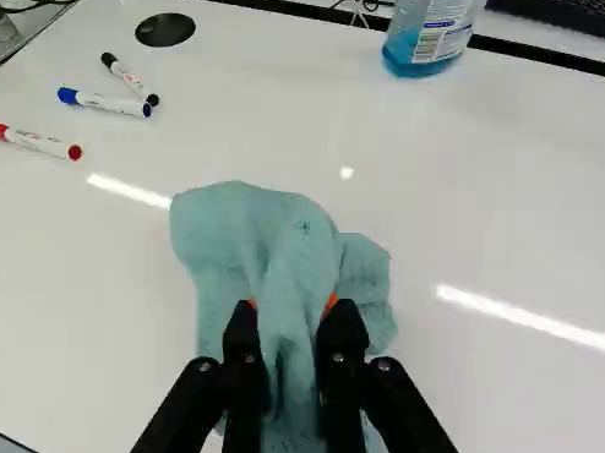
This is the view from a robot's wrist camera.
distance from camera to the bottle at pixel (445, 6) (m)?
0.33 metres from the camera.

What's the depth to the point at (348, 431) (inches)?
I'd say 4 inches.

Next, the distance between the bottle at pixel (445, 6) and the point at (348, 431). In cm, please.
Best guess: 41 centimetres.

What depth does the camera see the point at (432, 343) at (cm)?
Close to 24 centimetres.

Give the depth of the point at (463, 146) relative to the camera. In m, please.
Close to 0.35 metres.

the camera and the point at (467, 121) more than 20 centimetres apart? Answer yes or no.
Yes.

